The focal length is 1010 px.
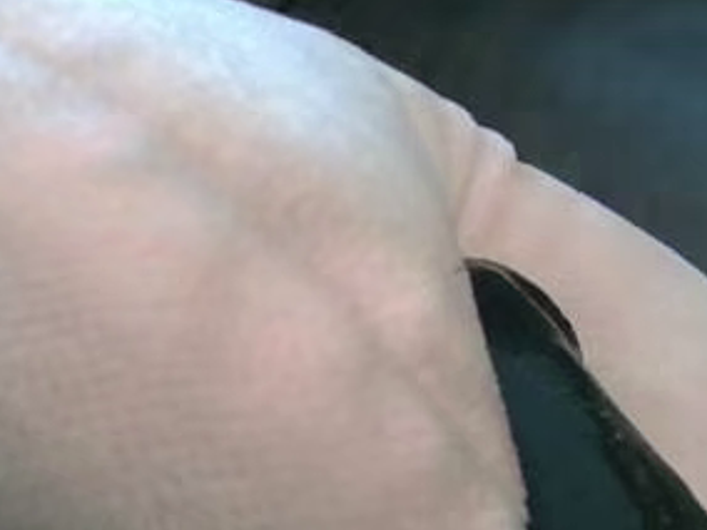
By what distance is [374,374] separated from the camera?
56mm

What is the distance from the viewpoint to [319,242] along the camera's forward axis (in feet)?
0.200

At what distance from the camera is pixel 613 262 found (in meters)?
0.110

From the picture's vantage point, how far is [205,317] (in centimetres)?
5.4

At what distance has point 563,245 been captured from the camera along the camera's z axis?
0.360 feet

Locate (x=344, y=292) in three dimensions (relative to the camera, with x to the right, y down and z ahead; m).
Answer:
(-0.001, 0.002, 0.060)

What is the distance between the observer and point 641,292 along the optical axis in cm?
10.8

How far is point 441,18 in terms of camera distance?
58.0 centimetres

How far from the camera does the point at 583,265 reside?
4.27 inches

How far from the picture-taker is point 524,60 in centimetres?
54.3
